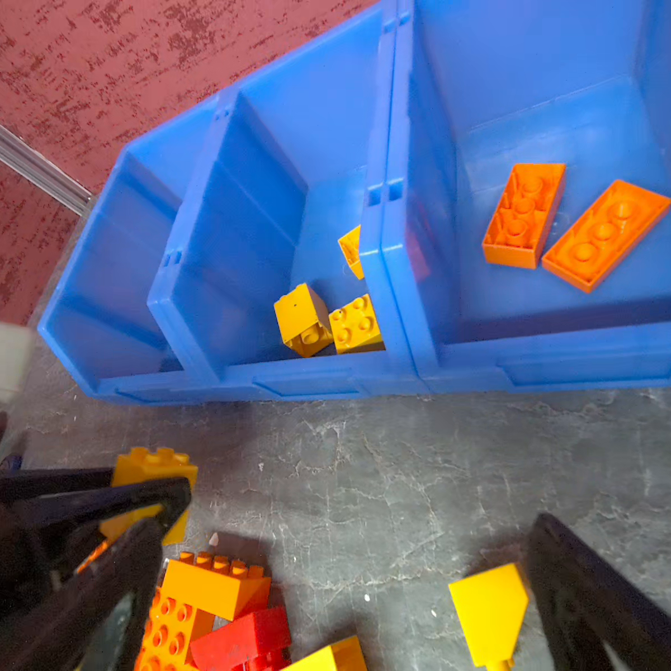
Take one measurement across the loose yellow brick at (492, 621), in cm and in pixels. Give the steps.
Real size ≈ 2.8 cm
Opposite edges: (463, 631), (526, 611)
Apparent size = sqrt((526 - 463)^2 + (631 - 611)^2) = 66 px
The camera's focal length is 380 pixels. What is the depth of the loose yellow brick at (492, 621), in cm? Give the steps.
Distance from the camera = focal length * real size / apparent size = 380 * 2.8 / 66 = 16.1 cm
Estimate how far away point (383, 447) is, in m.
0.249
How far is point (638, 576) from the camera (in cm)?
16.8
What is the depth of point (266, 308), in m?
0.317
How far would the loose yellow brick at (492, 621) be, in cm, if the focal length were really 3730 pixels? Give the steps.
Distance from the camera = focal length * real size / apparent size = 3730 * 2.8 / 66 = 158.2 cm
